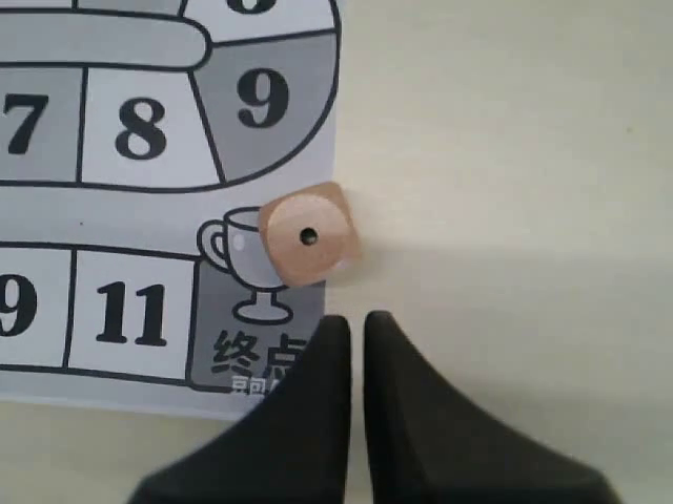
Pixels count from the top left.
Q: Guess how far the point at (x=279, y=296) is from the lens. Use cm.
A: 19.0 cm
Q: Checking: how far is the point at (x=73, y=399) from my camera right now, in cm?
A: 19.4 cm
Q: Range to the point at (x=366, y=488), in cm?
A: 18.9 cm
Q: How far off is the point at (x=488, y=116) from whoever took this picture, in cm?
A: 18.6 cm
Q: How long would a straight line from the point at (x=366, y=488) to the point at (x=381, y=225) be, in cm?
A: 9.6 cm
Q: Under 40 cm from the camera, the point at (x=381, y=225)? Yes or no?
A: yes
